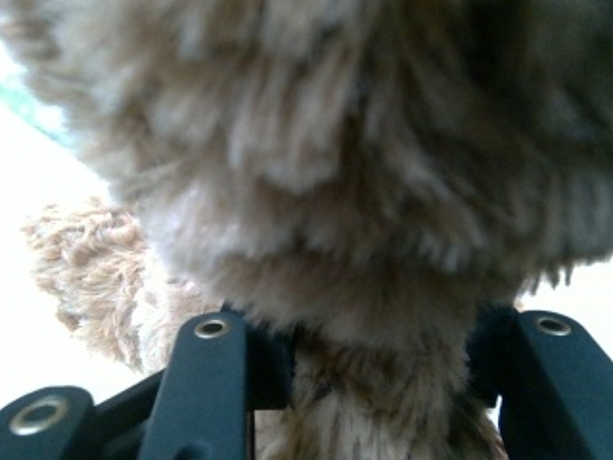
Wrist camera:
The point at (121, 407) lies at roughly 63 millimetres from the camera.
The range from the camera to the point at (414, 353) is 71 millimetres.
Along the camera's viewing axis, the point at (29, 422) is 55 millimetres out.
Out of the point at (458, 422) and the point at (608, 344), closest to the camera is the point at (458, 422).
The point at (276, 276) has a depth from the camera of 65 millimetres.
Taking depth into account, the point at (355, 372) and the point at (121, 407) are 38 millimetres apart.
From the viewpoint of this photo, the point at (355, 372) is 73 millimetres away.
